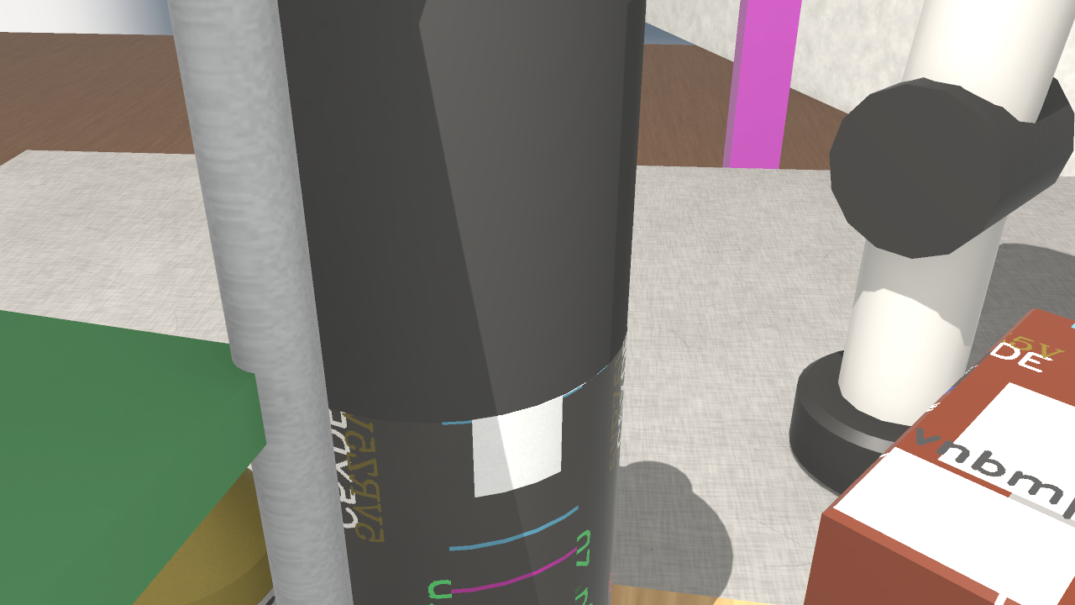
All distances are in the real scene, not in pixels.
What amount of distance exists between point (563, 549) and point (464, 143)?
0.340 feet

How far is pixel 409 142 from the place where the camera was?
156 mm

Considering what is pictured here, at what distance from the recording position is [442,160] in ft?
0.519

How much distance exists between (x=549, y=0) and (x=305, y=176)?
53 mm

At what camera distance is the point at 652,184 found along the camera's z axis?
0.727 metres

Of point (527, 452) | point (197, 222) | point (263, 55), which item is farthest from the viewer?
point (197, 222)

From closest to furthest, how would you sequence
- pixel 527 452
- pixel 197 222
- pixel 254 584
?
1. pixel 527 452
2. pixel 254 584
3. pixel 197 222

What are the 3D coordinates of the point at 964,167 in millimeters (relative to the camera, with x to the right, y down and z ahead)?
(148, -47, 319)

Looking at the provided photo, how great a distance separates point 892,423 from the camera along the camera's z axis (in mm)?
389

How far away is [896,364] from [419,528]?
0.821 feet

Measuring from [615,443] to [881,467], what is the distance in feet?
0.398

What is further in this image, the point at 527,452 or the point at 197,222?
the point at 197,222

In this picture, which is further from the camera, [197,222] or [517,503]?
[197,222]

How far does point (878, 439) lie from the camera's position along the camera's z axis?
0.380 metres

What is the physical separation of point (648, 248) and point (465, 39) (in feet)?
1.581

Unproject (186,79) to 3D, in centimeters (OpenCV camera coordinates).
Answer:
(-4.7, -3.0, 12.3)

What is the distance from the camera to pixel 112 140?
311.9 centimetres

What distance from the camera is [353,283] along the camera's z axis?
6.73 inches

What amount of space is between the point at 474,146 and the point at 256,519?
0.138 meters

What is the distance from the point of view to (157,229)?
646 millimetres

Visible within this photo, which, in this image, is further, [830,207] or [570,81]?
[830,207]

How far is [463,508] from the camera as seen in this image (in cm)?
19.5

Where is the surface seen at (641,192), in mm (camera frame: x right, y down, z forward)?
(80, -86, 713)
